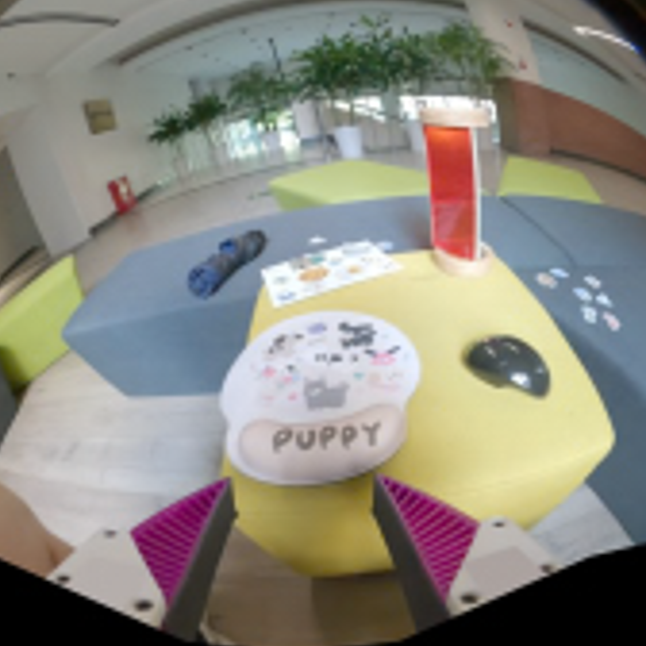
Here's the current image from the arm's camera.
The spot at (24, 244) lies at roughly 4.475 m from the camera.
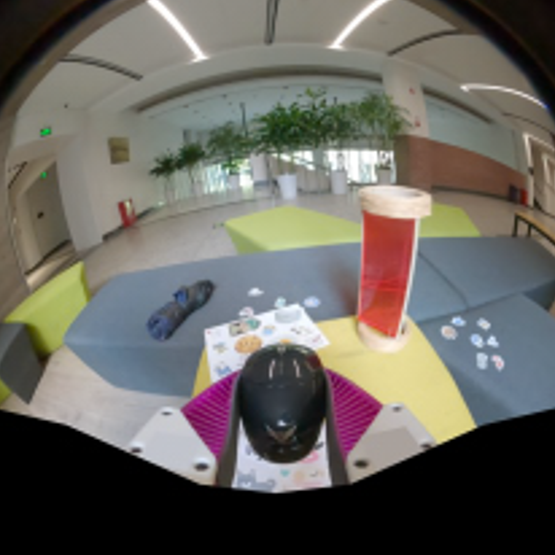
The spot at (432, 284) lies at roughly 0.593 m from the camera.
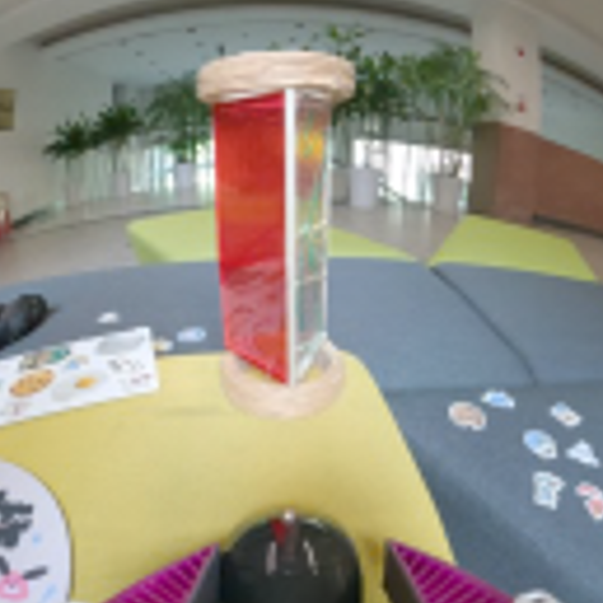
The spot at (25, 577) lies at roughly 0.147 m from the camera.
